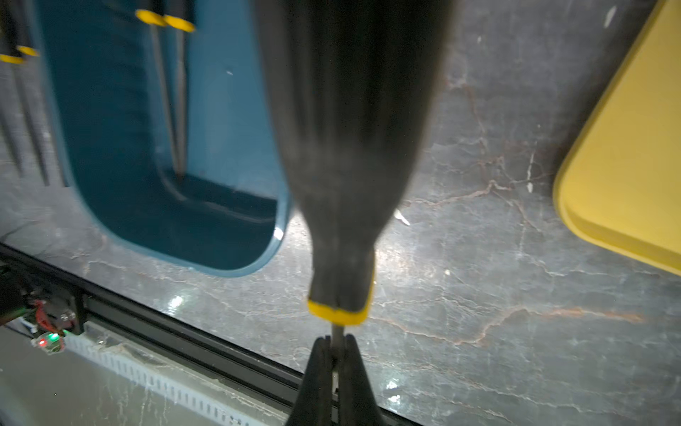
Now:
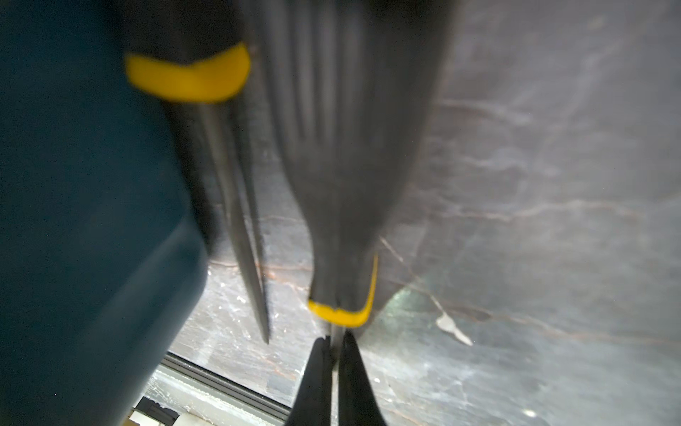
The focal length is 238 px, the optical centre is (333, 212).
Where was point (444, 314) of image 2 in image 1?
[396, 208]
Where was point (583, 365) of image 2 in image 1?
[447, 220]
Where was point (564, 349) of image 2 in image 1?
[438, 213]
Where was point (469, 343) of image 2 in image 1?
[408, 224]
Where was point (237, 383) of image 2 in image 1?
[270, 358]
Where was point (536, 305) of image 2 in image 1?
[421, 192]
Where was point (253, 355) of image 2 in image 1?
[297, 295]
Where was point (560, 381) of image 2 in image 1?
[445, 235]
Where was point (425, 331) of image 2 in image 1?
[391, 222]
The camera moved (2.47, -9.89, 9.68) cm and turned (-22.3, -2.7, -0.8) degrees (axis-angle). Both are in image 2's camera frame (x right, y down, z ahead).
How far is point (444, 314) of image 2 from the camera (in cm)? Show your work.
Match in image 1: (396, 208)
Lens distortion: small
With the camera's turn undone = (396, 208) rotated by (22.3, 2.7, 0.8) degrees = (415, 110)
Disparity in y = 110 - 314 = -204 px
Pixels from centre = 110 - 212 = -102 px
Depth = (focal length * move down - pixels from centre * move ahead) / disparity = (238 * (-9.89) - (-102) * 9.68) / (-204) = (-2353.82 - (-987.36)) / (-204) = -1366.46 / (-204) = 6.7 cm
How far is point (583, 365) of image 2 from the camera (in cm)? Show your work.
Match in image 1: (447, 220)
Lens distortion: small, but non-square pixels can throw off triangulation
Depth by eye ≈ 6.5 cm
